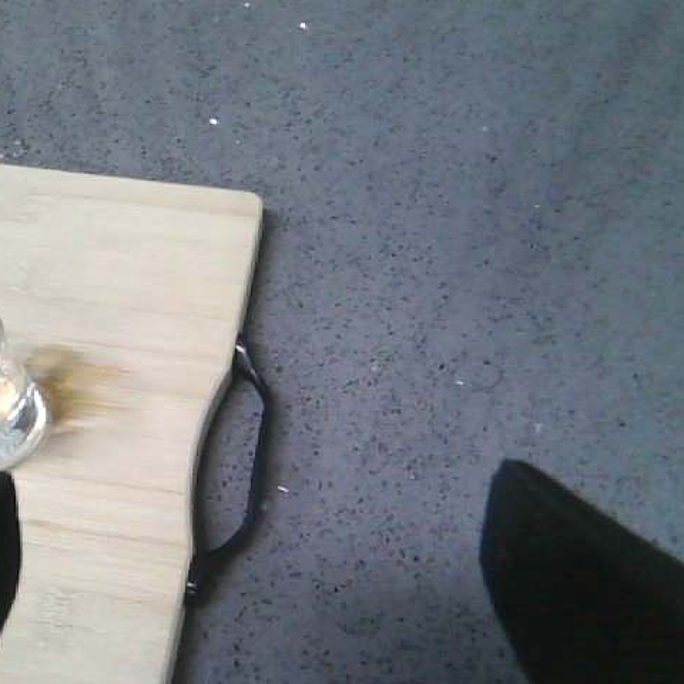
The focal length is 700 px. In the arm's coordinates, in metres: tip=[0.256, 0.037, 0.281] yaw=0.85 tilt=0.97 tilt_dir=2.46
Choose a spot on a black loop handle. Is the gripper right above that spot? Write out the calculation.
Black loop handle: pixel (205, 562)
Spot straight below the gripper: (290, 678)
Gap right in the image ≈ -0.029 m
Gap up in the image ≈ 0.037 m
Image right, in the arm's axes = (cos(yaw), sin(yaw)) = (cos(0.85), sin(0.85)) = (0.660, 0.751)
Image up, in the arm's axes = (-sin(yaw), cos(yaw)) = (-0.751, 0.660)
Move = gap right × image right + gap up × image up = -0.029 × (0.660, 0.751) + 0.037 × (-0.751, 0.660) = (-0.047, 0.003) m
Goal = tip + move = (0.256, 0.037) + (-0.047, 0.003) = (0.209, 0.040) m
Length of the move = √((-0.047)² + 0.003²) = 0.047 m
Lined up (within 0.02 m)? 0.047 ≥ 0.02, so no
